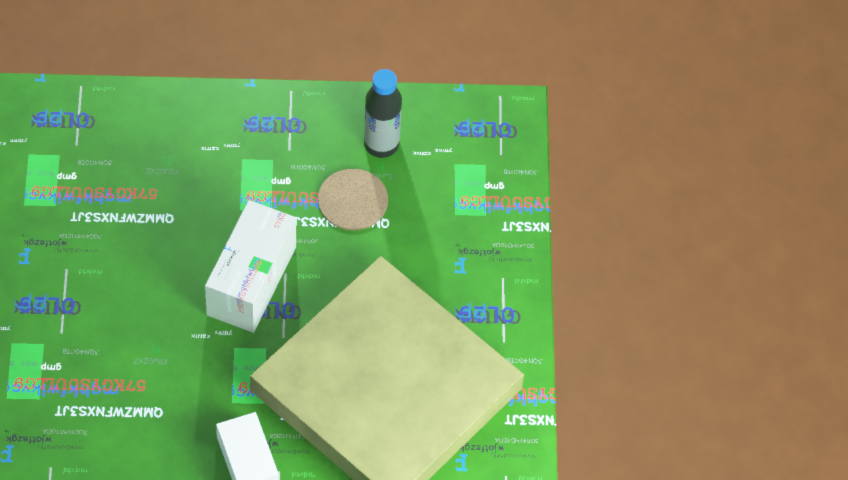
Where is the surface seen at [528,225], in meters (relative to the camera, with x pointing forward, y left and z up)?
(3.376, -0.133, 0.018)

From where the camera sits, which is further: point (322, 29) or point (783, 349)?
point (322, 29)

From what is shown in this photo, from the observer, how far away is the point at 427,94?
136.60 inches

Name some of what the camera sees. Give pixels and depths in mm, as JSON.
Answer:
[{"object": "bottle", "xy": [382, 115], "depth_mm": 3331}, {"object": "box", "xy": [250, 266], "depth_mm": 3242}]

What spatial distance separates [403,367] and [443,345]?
5.8 cm

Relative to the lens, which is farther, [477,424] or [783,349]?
[783,349]

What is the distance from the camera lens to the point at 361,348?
10.601ft

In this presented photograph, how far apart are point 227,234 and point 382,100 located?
0.857 feet

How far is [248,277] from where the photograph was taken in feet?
10.610

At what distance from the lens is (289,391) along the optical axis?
3.198 m

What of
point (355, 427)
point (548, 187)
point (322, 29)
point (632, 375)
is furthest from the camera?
point (322, 29)

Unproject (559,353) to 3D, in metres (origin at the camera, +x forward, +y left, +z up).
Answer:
(4.239, -0.217, -0.182)

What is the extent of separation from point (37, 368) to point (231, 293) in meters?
0.258

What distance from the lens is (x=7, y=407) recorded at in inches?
126.69

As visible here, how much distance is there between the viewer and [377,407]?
3.192 metres

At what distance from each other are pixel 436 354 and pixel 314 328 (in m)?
0.153

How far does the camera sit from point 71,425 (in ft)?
10.529

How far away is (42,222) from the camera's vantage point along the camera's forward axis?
3349 mm
